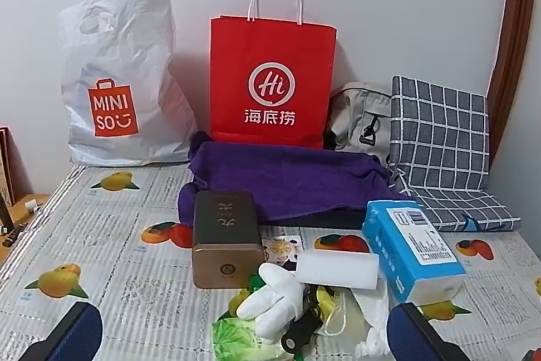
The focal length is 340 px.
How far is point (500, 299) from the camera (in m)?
0.39
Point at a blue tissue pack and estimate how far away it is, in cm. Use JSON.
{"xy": [412, 249], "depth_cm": 39.3}
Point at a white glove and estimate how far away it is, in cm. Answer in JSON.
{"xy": [273, 299], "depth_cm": 33.1}
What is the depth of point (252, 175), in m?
0.63
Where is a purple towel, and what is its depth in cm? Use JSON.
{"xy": [284, 182], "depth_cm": 61.2}
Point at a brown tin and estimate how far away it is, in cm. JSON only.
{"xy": [224, 238], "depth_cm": 38.5}
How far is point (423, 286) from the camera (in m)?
0.36
